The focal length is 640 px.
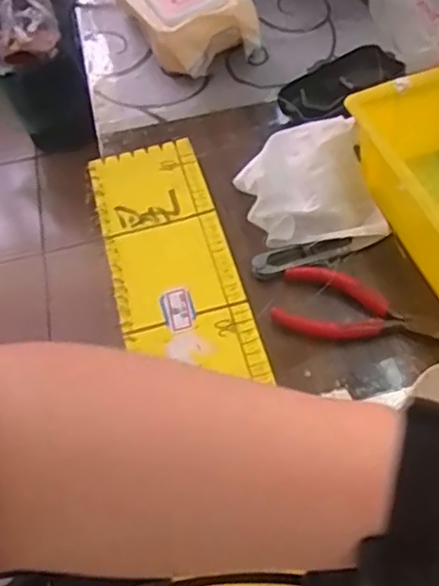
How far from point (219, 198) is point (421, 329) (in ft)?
0.607

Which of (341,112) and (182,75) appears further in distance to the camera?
(182,75)

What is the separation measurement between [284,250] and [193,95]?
7.79 inches

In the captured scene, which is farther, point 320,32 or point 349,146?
point 320,32

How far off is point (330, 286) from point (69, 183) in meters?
1.246

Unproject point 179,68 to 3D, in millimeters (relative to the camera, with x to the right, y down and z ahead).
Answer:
(-34, -203, 578)

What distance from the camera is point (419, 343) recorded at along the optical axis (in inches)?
15.74

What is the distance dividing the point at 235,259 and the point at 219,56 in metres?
0.240

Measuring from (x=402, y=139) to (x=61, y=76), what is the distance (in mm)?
1020

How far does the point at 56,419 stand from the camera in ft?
0.834

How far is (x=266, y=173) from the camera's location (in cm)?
47.6

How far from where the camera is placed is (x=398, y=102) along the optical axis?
1.430ft

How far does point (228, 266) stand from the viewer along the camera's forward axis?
0.439m

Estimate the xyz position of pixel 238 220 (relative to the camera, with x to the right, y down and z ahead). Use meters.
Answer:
(0.016, -0.055, 0.473)

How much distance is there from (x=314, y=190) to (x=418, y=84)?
0.342ft

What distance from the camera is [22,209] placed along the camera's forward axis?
162.6 centimetres

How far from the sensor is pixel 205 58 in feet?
1.861

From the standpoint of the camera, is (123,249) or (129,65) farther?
(129,65)

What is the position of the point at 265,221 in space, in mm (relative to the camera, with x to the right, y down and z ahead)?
(34, -53, 460)

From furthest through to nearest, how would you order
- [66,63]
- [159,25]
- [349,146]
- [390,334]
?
[66,63] > [159,25] > [349,146] > [390,334]

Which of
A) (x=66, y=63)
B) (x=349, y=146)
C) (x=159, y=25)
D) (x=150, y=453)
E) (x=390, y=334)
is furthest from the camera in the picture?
(x=66, y=63)

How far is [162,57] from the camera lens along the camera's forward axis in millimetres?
585

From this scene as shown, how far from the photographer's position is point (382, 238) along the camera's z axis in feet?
1.443
